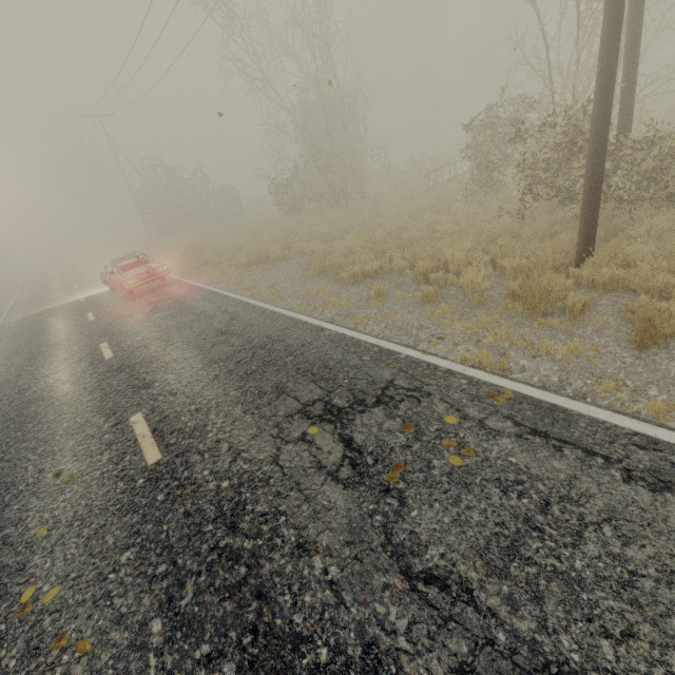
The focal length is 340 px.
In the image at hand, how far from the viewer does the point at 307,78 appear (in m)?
18.9

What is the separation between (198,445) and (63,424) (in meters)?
3.24

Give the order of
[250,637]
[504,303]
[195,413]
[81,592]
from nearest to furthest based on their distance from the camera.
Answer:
[250,637] → [81,592] → [195,413] → [504,303]

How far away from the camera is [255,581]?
2.70 meters

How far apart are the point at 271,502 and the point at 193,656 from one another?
3.91 ft

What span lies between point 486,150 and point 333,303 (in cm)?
916

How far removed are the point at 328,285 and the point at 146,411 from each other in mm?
5608

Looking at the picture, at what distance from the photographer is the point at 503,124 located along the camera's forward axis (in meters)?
12.6

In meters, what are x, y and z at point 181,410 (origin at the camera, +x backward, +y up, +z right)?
(-5.20, -1.13, -2.40)

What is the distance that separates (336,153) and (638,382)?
20.5 m

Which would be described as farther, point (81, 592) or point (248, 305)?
point (248, 305)

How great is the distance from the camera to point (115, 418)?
18.1 ft

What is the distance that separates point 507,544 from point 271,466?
2.35 meters

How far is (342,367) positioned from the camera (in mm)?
5230

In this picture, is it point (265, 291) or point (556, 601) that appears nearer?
point (556, 601)

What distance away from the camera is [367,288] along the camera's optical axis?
27.9 ft

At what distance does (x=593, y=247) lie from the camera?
630 centimetres

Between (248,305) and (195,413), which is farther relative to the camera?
(248,305)

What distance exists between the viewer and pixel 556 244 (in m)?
7.69

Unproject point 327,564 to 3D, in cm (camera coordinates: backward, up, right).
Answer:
(-268, -181, -8)

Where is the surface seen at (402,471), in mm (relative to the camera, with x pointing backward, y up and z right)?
(-3279, -1307, 630)

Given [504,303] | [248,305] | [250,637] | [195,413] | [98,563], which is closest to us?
[250,637]

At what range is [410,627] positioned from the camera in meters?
2.21
